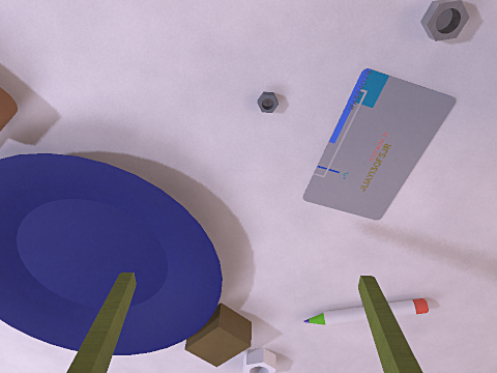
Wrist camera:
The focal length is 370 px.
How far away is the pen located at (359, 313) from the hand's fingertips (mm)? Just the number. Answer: 170
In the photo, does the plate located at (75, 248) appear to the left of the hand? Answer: Yes
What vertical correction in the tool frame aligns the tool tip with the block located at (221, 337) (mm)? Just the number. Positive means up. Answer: -133
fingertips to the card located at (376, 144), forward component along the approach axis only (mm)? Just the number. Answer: 89
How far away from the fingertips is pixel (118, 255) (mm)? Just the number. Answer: 147
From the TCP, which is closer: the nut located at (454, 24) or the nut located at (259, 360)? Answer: nut located at (454, 24)
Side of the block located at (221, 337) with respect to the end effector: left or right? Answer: left
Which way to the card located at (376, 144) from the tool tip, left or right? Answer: right
